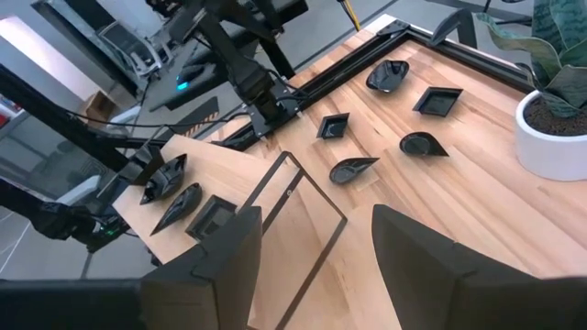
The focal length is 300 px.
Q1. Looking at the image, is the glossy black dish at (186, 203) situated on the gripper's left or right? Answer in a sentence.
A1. Horizontally, the glossy black dish at (186, 203) is offset from the gripper to the left.

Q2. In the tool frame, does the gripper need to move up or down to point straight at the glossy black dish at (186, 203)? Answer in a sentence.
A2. For pointing at the glossy black dish at (186, 203), the required vertical shift in the gripper's own frame is down.

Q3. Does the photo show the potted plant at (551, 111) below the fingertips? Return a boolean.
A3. False.

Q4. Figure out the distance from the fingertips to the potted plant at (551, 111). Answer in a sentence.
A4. The potted plant at (551, 111) sits 36.9 centimetres from the gripper's fingertips.

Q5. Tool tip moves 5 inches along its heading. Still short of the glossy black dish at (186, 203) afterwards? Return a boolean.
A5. True

